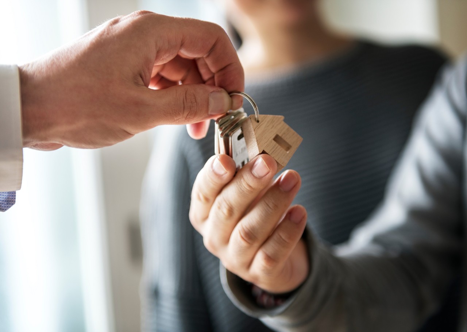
(1) Give your best guess for how wide the house-shaped keychain at pixel x=270, y=138 is. No need to be exact.
Solution: 0.03 meters.
(2) depth from camera for the house-shaped keychain at pixel x=270, y=138
No need to be exact.
Solution: 0.40 meters.
